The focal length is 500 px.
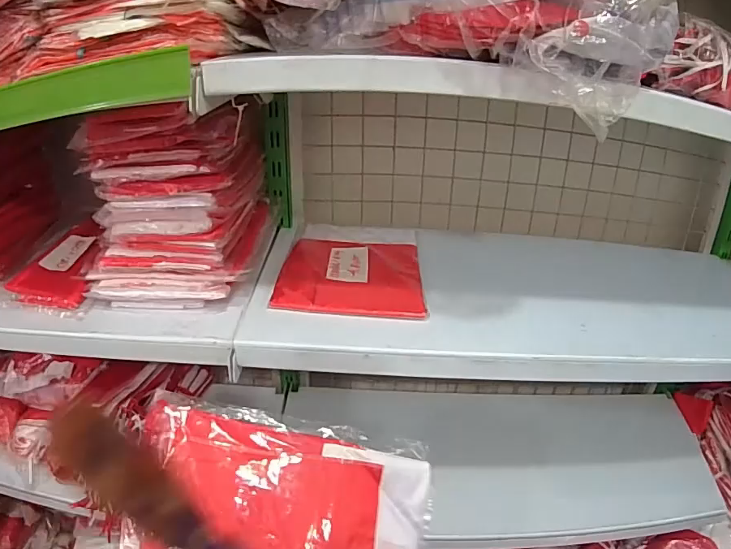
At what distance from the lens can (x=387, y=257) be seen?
71.3 centimetres

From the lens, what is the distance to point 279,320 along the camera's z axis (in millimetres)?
569

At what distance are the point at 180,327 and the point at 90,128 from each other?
265 mm

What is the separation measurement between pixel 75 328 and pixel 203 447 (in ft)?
0.923

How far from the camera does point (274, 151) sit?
0.773 m

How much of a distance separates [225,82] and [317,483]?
37.1 cm

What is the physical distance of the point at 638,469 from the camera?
0.823 m

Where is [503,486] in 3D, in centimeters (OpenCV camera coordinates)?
(25.0, 36.6, 80.2)

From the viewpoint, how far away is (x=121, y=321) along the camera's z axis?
568 millimetres

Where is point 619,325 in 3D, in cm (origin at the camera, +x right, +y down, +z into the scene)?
(34.2, 6.2, 60.5)

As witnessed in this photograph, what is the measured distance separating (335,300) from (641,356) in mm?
392

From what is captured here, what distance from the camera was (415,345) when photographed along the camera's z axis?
1.797 feet

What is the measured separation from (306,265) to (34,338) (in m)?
0.384

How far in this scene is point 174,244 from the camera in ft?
1.879

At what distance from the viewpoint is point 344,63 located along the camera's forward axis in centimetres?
39.0

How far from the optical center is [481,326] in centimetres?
58.3

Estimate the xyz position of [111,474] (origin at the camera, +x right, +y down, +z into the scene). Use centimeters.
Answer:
(-19.8, 15.6, 33.3)
